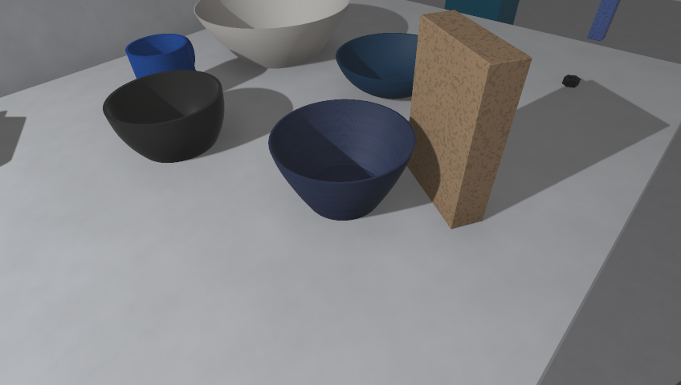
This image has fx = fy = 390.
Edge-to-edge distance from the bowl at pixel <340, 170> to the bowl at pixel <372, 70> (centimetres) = 10
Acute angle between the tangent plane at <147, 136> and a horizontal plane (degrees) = 84
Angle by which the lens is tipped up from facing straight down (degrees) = 48
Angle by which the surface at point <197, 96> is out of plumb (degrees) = 16
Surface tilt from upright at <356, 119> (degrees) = 19
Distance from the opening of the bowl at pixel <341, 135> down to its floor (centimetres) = 7
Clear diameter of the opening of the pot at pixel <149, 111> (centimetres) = 12
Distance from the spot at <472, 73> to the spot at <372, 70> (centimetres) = 35
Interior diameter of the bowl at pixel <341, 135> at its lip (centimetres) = 13
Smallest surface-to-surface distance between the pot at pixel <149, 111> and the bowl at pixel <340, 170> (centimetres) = 10
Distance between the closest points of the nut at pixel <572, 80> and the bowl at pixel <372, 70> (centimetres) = 17
